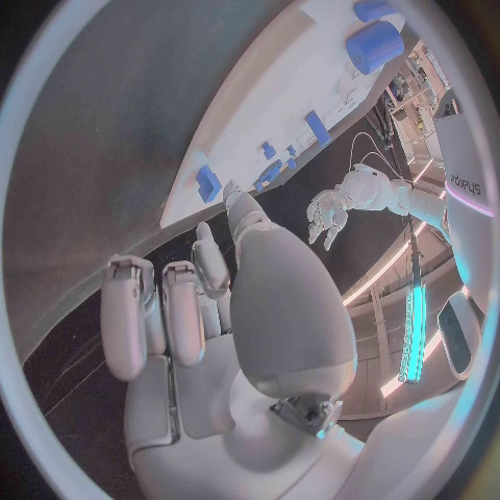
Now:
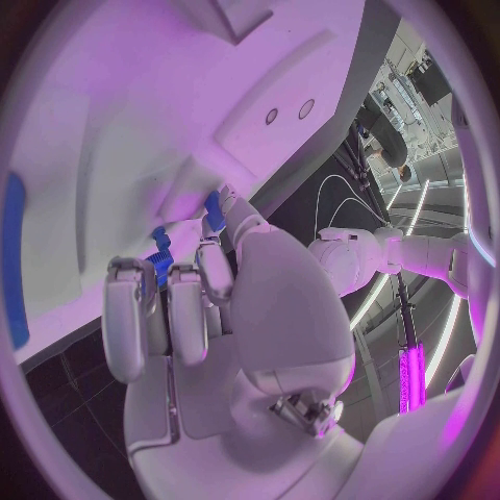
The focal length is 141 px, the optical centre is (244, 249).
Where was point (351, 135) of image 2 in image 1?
[380, 103]
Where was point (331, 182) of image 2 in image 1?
[361, 138]
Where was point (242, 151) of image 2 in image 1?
[327, 119]
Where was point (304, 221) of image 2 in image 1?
[337, 167]
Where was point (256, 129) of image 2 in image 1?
[334, 113]
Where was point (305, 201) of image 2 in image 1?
[339, 151]
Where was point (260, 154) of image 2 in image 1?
[330, 120]
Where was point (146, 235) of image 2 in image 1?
[286, 145]
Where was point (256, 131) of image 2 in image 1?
[334, 113]
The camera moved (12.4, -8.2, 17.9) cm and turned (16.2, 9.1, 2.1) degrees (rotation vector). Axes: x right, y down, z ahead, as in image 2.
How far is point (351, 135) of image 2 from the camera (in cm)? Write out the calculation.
Same point in image 1: (380, 103)
Lens distortion: too large to triangulate
Depth by eye ≈ 46.3 cm
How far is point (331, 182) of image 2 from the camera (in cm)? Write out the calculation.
Same point in image 1: (361, 138)
Lens distortion: too large to triangulate
Depth by eye ≈ 57.3 cm
